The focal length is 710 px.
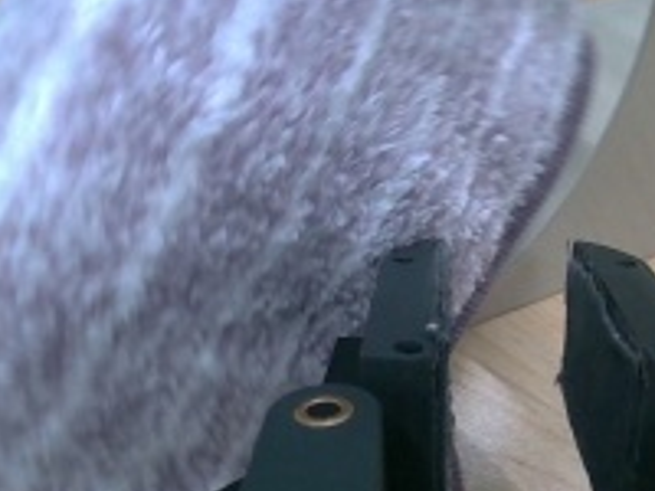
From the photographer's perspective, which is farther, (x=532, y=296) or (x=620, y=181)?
(x=532, y=296)

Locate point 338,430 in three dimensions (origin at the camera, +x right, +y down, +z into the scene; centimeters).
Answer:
(0.1, 1.7, 6.5)

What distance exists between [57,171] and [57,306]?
0.052 ft

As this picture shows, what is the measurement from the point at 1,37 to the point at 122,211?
1.00 inches

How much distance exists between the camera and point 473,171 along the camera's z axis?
99 millimetres

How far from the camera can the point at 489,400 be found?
12.5 centimetres

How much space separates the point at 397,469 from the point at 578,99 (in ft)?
0.214

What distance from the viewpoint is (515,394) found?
0.414ft

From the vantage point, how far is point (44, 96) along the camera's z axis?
90 millimetres

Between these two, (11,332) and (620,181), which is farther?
(620,181)

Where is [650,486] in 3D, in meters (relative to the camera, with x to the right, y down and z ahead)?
(0.034, 0.026, 0.070)

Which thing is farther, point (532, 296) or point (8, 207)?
point (532, 296)

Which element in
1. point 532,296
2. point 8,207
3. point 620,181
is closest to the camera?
point 8,207

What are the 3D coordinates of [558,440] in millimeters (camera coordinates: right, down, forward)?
(41, 34, 120)

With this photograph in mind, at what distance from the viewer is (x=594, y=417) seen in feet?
0.269

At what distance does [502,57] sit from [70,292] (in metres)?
0.065

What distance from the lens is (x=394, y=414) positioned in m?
0.070

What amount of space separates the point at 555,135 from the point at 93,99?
62 mm

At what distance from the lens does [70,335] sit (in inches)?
3.58

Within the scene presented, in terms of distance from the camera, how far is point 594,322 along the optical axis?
8.2cm

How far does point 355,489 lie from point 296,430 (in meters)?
0.011

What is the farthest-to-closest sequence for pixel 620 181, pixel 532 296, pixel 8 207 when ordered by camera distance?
pixel 532 296 > pixel 620 181 > pixel 8 207

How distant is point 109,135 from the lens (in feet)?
0.297
